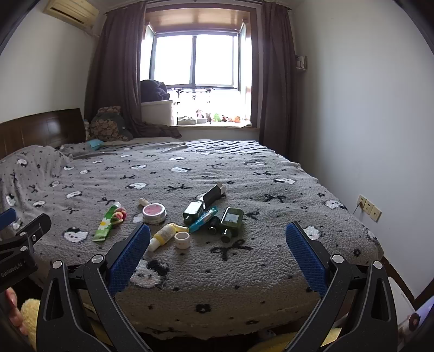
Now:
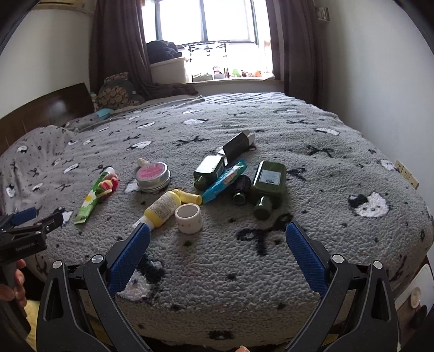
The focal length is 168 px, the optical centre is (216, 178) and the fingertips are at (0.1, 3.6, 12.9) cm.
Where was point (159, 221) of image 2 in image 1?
[163, 241]
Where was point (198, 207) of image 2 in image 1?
[188, 234]
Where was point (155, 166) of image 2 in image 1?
[156, 206]
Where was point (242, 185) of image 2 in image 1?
[214, 222]
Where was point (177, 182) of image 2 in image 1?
[171, 218]
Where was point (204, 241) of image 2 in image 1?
[192, 252]
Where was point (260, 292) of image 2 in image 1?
[224, 278]
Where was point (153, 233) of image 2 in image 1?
[160, 248]
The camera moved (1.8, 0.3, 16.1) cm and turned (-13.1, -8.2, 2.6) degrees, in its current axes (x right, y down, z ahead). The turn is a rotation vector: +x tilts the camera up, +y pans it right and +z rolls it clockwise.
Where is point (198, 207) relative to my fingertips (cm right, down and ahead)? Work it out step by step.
Same point in image 1: (188, 234)
Lens distortion: too large to triangulate
Depth by eye ≈ 21.2 cm
Right of the camera ≈ -2.4 cm
Down from the camera ≈ 3.8 cm
From the fingertips = (right, down, depth) − fingertips = (-2.4, 3.8, 21.2) − (0.1, 3.6, 12.9) = (-2.5, 0.2, 8.3) cm
Is that point where the fingertips would close? no
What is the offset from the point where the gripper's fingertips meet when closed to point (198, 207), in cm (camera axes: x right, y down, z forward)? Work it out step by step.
Same point in image 1: (188, 234)
Lens distortion: too large to triangulate
Depth by eye ≈ 21.1 cm
Right of the camera ≈ -2.3 cm
Down from the camera ≈ 3.8 cm
From the fingertips = (right, down, depth) − fingertips = (-2.3, 3.8, 21.1) − (0.1, 3.6, 12.9) = (-2.4, 0.2, 8.2) cm
Is that point where the fingertips would close? no
